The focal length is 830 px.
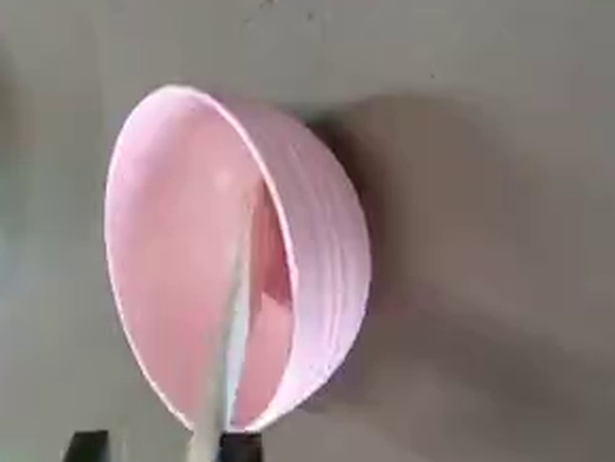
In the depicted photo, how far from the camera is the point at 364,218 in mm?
290

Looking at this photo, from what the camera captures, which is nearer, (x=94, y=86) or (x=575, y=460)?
(x=575, y=460)

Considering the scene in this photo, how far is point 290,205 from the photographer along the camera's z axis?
0.771 ft

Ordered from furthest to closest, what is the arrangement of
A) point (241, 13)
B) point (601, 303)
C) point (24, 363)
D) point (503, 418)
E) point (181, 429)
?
1. point (24, 363)
2. point (181, 429)
3. point (241, 13)
4. point (503, 418)
5. point (601, 303)

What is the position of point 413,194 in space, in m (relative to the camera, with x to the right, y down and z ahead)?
(0.034, -0.012, 0.271)

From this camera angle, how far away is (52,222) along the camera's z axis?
1.690 ft

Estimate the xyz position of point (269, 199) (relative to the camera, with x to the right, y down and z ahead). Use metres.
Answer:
(-0.015, -0.012, 0.309)

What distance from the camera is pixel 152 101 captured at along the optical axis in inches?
10.99

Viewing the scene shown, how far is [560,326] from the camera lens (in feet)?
0.779

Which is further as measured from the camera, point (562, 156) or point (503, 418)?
point (503, 418)

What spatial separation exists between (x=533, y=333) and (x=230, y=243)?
12.7 cm

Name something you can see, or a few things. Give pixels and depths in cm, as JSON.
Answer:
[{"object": "spoon", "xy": [224, 345], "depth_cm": 24.0}]

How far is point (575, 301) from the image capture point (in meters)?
0.233

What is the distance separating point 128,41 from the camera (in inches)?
15.90

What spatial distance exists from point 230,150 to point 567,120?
0.415 ft

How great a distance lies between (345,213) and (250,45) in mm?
103

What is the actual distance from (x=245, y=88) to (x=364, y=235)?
9.8cm

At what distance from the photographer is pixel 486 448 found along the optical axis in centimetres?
26.5
